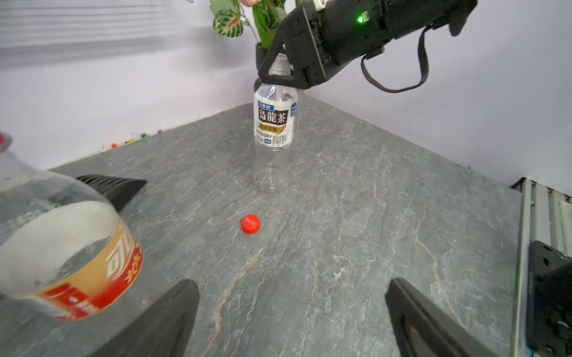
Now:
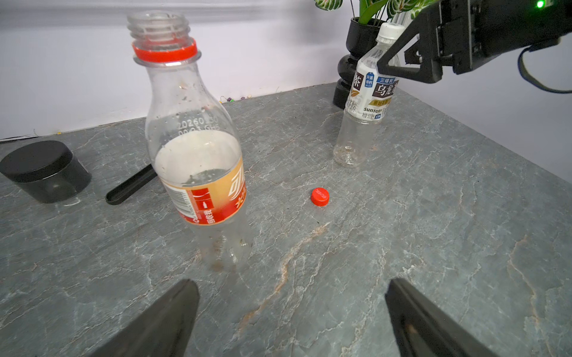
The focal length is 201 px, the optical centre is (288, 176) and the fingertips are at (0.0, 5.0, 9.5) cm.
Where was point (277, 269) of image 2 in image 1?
[211, 319]
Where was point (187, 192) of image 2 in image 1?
[38, 295]
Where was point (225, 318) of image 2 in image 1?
out of view
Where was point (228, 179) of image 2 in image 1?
[98, 262]
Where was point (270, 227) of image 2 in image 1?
[199, 273]
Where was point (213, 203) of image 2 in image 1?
[85, 293]
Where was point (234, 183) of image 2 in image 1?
[112, 260]
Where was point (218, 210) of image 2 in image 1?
[98, 297]
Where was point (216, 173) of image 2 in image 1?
[75, 263]
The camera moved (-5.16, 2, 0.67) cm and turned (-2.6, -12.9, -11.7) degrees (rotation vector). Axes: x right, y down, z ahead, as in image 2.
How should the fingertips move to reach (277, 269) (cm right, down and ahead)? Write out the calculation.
Same point in image 1: (211, 319)
Lens distortion: small
With the camera's turn undone = (211, 319) rotated by (2.6, 12.9, 11.7) degrees = (237, 284)
Disparity in x = 237 - 277 = -40 px
Pixels from centre = 237 - 288 = -51 px
Depth = (focal length * move right - pixels from centre * move ahead) / disparity = (201 * (-5.16) - (-51) * 0.67) / (-40) = (-1037.16 - (-34.17)) / (-40) = -1002.99 / (-40) = 25.1 cm
Right of the camera ≈ -1.4 cm
Down from the camera ≈ 11.0 cm
From the fingertips = (right, down, depth) - fingertips = (-1.4, 11.0, 25.1) - (0.0, 5.0, 9.5) = (-1.4, 6.0, 15.6) cm
Between the fingers? no
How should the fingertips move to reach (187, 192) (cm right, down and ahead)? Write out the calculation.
Same point in image 1: (38, 295)
Lens distortion: small
With the camera's turn undone = (38, 295) rotated by (2.6, 12.9, 11.7) degrees = (119, 223)
Disparity in x = 119 - 187 = -68 px
Pixels from centre = 119 - 288 = -169 px
Depth = (focal length * move right - pixels from centre * move ahead) / disparity = (201 * (-5.16) - (-169) * 0.67) / (-68) = (-1037.16 - (-113.23)) / (-68) = -923.93 / (-68) = 13.6 cm
Right of the camera = (x - centre x) * depth / focal length = (187 - 288) * 13.6 / 201 = -6.8 cm
Down from the camera = (y - centre y) * depth / focal length = (192 - 176) * 13.6 / 201 = 1.1 cm
From the fingertips = (right, down, depth) - fingertips = (-6.8, 1.1, 13.6) - (0.0, 5.0, 9.5) = (-6.8, -3.9, 4.1) cm
Between the fingers? no
